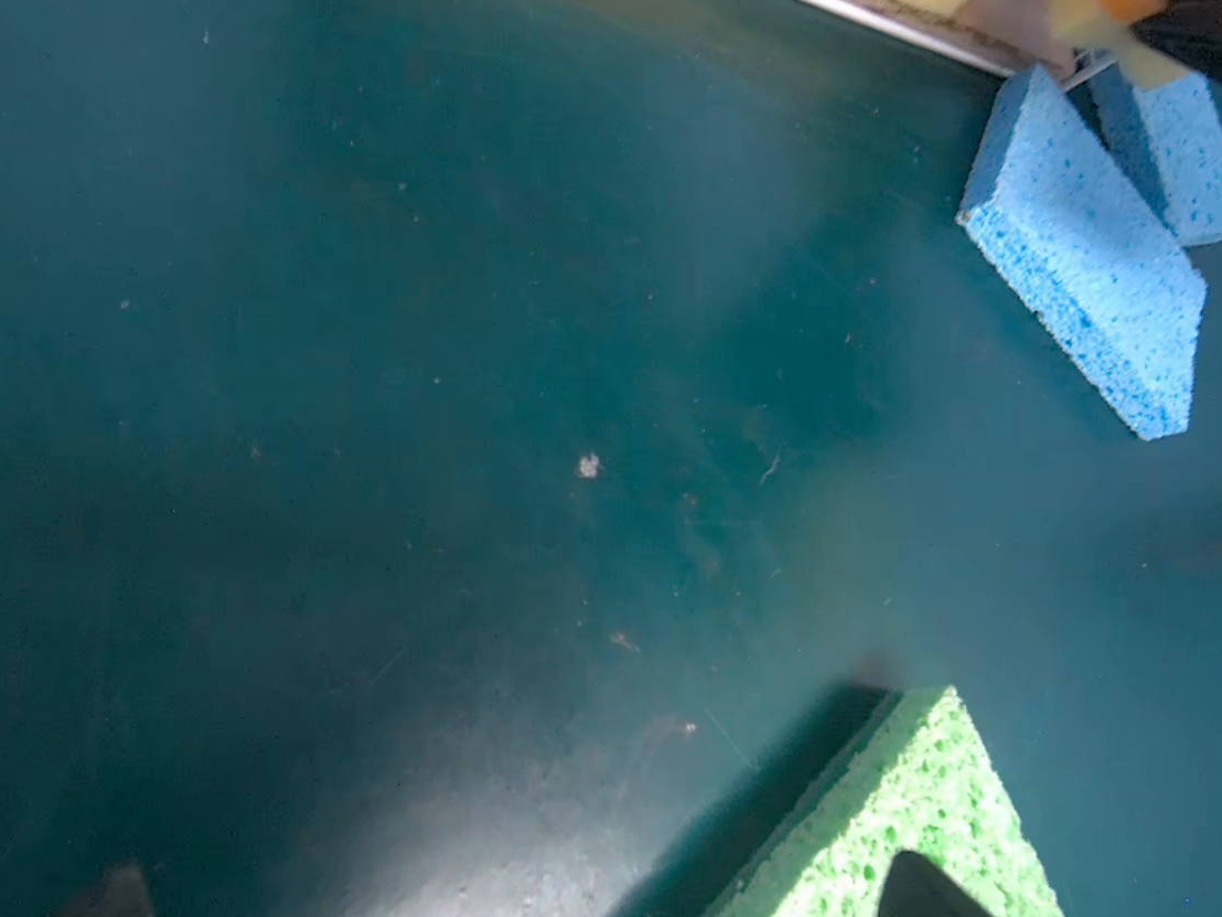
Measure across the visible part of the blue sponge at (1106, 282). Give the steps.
Physical size ≈ 12.2 cm
Opposite edges: (987, 127), (1191, 391)
Size in the image = √((1191 − 987)² + (391 − 127)²) = 334 px
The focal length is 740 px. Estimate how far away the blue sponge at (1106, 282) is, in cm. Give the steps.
Depth = focal length × physical size / size in the image = 740 × 12.2 / 334 = 27.0 cm
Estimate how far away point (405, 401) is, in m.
0.16
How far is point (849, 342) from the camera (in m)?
0.22
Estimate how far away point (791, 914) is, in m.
0.15
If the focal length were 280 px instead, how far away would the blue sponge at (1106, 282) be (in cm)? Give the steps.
Depth = focal length × physical size / size in the image = 280 × 12.2 / 334 = 10.2 cm
